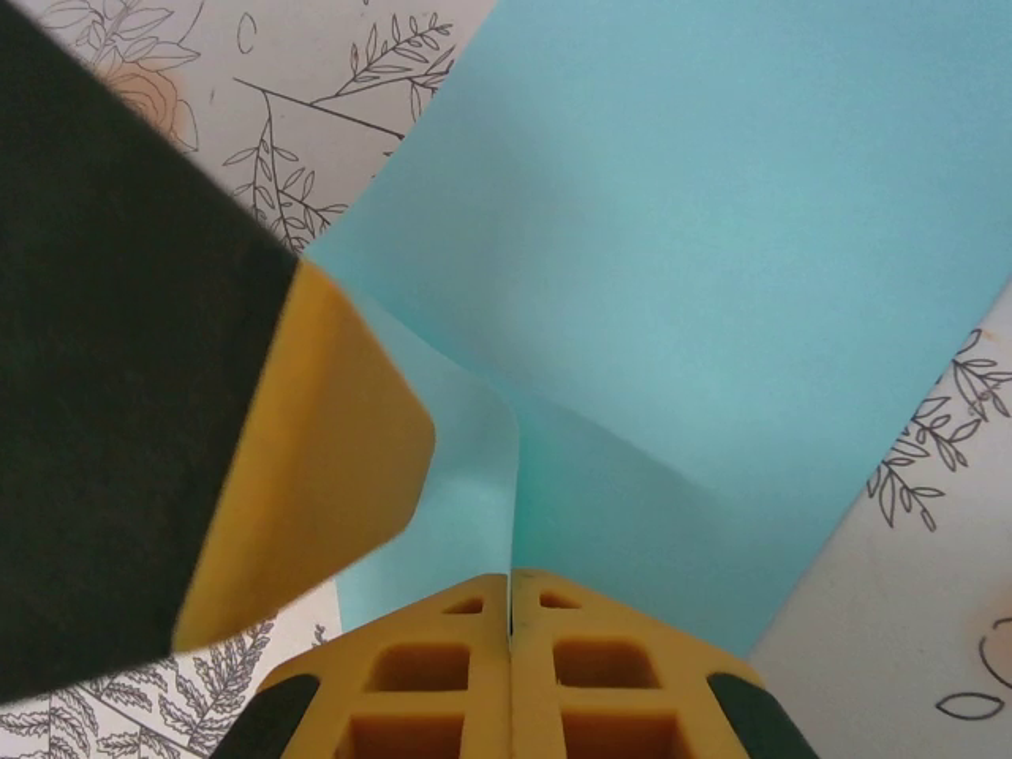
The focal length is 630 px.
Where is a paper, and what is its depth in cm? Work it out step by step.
Location: (675, 220)
Edge pixels: (455, 72), (921, 396)
Apparent span = sqrt((921 - 455)^2 + (396 - 72)^2) = 568 px
Real span ≈ 9.7 cm
Distance = focal length * real span / apparent span = 630 * 9.7 / 568 = 10.8 cm
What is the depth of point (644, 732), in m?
0.060
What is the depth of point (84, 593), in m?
0.048
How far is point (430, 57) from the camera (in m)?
0.122
